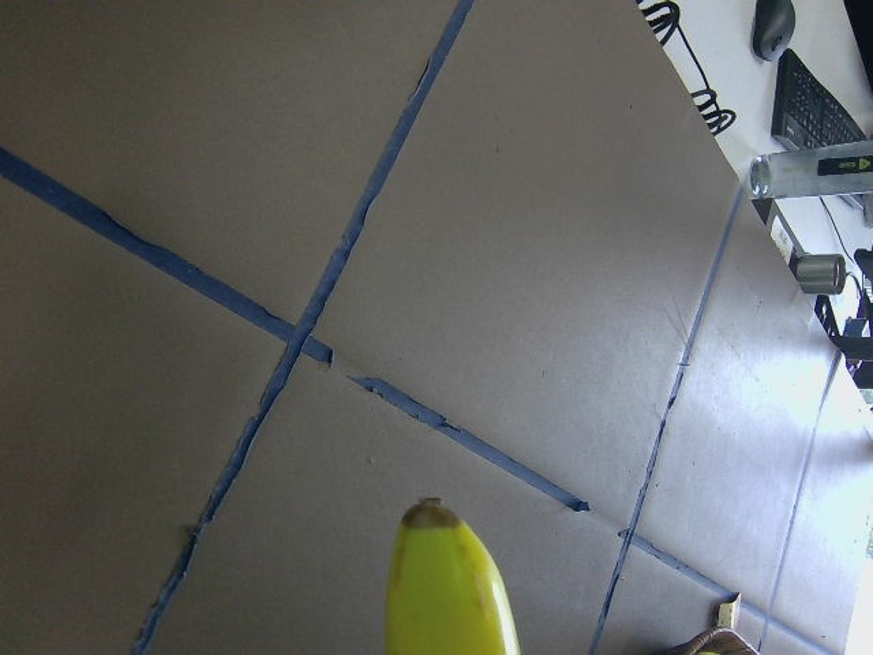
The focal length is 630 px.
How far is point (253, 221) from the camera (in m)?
0.324
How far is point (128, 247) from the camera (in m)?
0.286
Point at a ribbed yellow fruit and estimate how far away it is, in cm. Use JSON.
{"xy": [446, 607], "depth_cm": 16.5}
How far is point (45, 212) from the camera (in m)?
0.264
